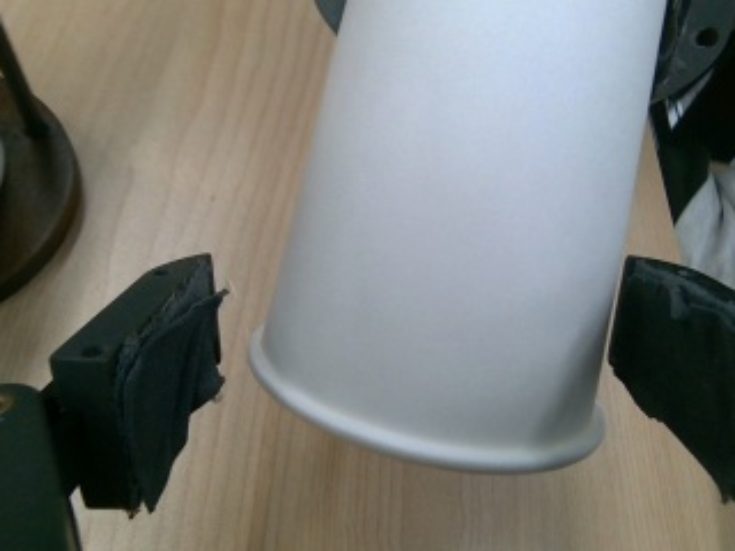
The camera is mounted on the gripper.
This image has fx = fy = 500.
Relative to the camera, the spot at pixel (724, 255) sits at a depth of 25cm.
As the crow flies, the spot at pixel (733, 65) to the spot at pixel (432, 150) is 37cm.
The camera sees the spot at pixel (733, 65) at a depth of 33cm.
